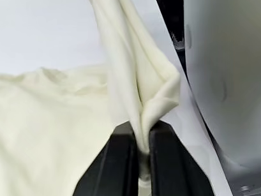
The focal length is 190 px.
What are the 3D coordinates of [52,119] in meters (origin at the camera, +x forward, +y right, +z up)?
(0.265, -0.099, -0.029)

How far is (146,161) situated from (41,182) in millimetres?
182

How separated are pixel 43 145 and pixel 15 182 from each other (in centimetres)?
4.6

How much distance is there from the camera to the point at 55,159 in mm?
230

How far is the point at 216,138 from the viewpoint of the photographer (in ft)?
0.570

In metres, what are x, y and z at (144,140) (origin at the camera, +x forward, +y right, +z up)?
(0.077, 0.006, -0.017)

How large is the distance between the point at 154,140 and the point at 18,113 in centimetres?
26.5

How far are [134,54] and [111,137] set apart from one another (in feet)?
0.174

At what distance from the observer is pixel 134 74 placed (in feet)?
0.330

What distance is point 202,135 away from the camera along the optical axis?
0.219 metres

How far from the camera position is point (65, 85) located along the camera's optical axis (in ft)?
0.981

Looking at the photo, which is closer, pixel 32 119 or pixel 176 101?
pixel 176 101

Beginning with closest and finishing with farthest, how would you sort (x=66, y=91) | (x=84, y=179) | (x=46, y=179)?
(x=84, y=179) → (x=46, y=179) → (x=66, y=91)

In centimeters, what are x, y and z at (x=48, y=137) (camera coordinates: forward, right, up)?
(25.0, -10.0, -5.0)

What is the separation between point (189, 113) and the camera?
0.243 m

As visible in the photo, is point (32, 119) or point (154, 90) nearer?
point (154, 90)

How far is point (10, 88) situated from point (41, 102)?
6.3 cm

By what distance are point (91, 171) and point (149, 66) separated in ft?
0.205

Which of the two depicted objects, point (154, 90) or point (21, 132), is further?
point (21, 132)

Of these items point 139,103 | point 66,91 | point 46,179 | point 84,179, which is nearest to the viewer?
point 84,179

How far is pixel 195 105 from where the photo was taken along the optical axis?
0.249 metres

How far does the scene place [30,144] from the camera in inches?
9.81

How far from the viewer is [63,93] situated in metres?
0.290
